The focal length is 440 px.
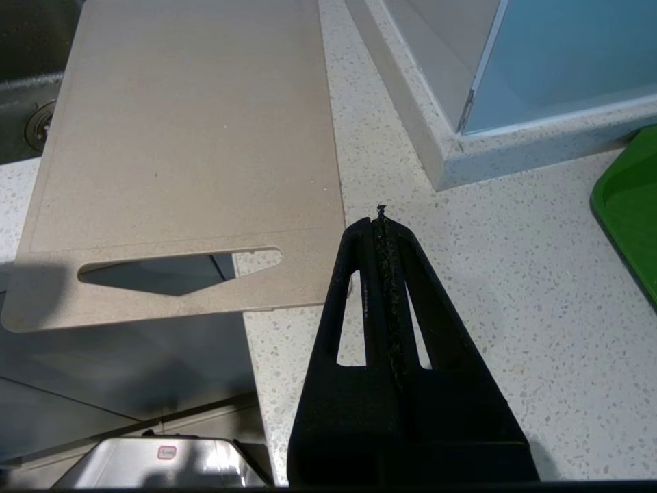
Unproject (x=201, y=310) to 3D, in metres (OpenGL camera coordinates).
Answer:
(-0.088, -0.045, -0.310)

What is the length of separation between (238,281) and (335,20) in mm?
300

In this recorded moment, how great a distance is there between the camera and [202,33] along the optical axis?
442 mm

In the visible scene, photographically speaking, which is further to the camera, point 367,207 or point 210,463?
point 210,463

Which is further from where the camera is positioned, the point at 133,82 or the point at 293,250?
the point at 133,82

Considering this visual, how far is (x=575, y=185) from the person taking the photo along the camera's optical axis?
350mm

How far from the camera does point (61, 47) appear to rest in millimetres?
685

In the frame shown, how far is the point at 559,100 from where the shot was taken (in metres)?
0.314

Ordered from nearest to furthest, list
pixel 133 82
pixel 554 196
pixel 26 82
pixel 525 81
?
pixel 525 81 → pixel 554 196 → pixel 133 82 → pixel 26 82

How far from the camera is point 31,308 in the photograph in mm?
315

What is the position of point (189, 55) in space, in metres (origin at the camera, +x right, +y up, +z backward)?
(-0.133, 0.183, -0.426)

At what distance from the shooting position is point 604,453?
0.255 metres

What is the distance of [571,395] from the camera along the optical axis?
27.3cm

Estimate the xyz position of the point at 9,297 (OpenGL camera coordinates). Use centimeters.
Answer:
(-22.9, -3.7, -31.9)

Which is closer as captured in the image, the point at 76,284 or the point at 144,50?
the point at 76,284

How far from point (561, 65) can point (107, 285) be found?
356 millimetres

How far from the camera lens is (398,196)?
1.148ft

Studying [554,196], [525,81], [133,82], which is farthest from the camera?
[133,82]

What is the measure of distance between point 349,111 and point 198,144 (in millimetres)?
134

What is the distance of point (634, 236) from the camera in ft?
1.071

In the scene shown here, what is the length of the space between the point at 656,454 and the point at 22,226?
1.530 ft

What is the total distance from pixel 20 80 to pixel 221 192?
23.01 inches

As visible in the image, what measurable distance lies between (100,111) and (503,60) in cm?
33.6
